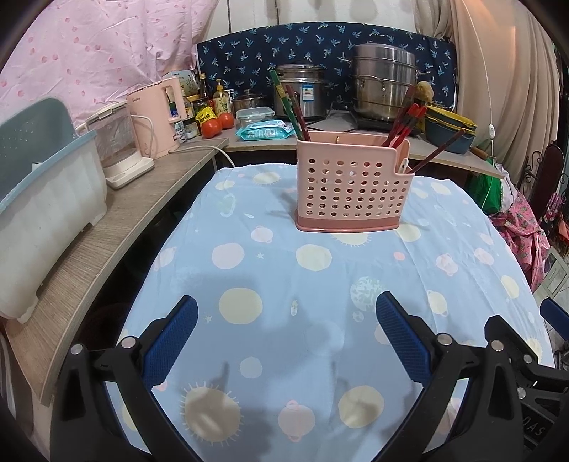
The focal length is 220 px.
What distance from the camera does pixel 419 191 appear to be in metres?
0.438

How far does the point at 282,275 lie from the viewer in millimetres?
280

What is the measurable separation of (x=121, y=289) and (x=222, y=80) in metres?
1.172

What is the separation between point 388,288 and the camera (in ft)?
0.832

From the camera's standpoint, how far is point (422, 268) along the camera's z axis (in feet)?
0.893

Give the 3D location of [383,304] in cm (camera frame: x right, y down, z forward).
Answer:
(5.1, 3.8, 10.1)

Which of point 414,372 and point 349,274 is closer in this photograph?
point 414,372

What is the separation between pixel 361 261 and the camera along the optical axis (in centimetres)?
29.0

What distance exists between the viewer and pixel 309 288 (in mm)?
264

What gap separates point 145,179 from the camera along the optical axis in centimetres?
45.9

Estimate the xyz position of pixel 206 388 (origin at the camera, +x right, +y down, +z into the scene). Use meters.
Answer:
(-0.081, 0.161, 0.170)

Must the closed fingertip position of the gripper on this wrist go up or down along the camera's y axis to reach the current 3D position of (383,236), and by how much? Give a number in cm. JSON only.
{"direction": "up", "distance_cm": 2.6}

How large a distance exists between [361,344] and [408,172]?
10.10 inches

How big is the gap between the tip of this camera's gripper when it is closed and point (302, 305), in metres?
0.130

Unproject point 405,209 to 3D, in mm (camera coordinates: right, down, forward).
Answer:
(240, -42, 387)

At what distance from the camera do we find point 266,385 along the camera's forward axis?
0.579 feet

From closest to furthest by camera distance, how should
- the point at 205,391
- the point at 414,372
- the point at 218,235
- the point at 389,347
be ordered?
the point at 414,372 → the point at 205,391 → the point at 389,347 → the point at 218,235

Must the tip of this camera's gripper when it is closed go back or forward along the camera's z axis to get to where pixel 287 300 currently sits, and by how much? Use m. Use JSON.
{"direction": "forward", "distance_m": 0.123}

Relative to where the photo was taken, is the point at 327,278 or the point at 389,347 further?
the point at 327,278

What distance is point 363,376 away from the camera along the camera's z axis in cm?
17.7

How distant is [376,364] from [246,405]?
0.139 m

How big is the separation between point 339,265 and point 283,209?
0.504ft

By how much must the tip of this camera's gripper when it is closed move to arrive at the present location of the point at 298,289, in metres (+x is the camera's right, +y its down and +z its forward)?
(0.016, 0.038, 0.133)

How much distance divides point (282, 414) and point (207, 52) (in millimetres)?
1452

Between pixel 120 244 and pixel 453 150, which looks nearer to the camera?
pixel 120 244

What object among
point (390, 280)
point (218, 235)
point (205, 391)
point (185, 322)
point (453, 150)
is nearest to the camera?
point (185, 322)

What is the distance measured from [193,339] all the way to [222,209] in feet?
0.803
